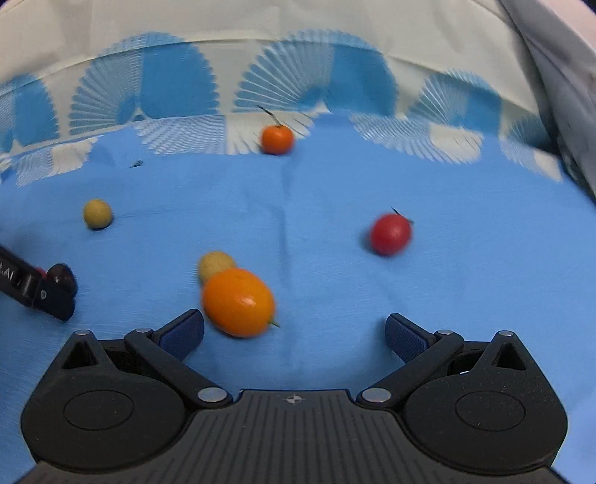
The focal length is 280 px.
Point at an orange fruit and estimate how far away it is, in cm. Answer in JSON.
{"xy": [238, 303], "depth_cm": 13.0}
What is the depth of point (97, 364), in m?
0.060
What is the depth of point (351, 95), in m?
0.393
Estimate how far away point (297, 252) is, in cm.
18.7
